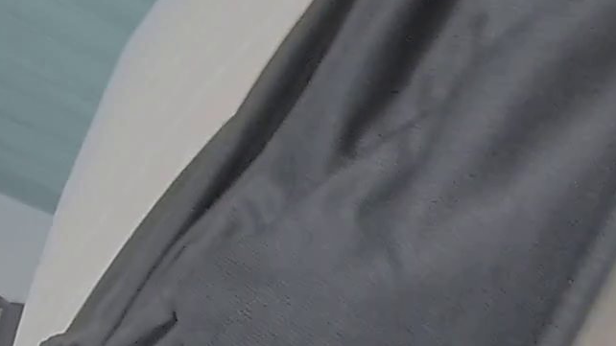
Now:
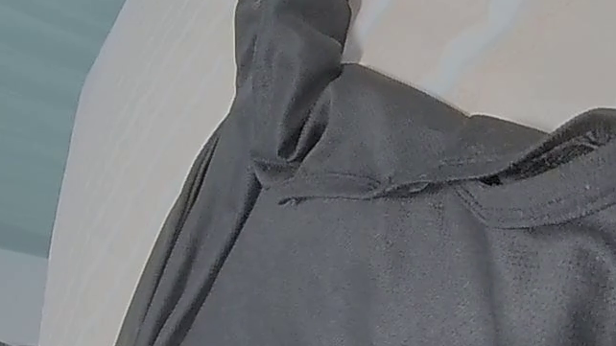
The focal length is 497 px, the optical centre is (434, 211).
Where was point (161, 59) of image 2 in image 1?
[215, 6]
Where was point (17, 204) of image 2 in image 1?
[38, 158]
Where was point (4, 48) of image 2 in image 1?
out of view
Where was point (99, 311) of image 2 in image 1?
[84, 287]
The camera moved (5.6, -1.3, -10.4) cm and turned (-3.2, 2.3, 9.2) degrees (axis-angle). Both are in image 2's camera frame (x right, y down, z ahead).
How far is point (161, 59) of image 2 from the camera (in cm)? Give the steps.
Match in image 1: (215, 6)
Lens distortion: too large to triangulate
Depth ≈ 56.9 cm
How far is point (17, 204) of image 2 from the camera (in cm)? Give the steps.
Match in image 1: (38, 158)
Lens distortion: too large to triangulate
Depth ≈ 186.1 cm
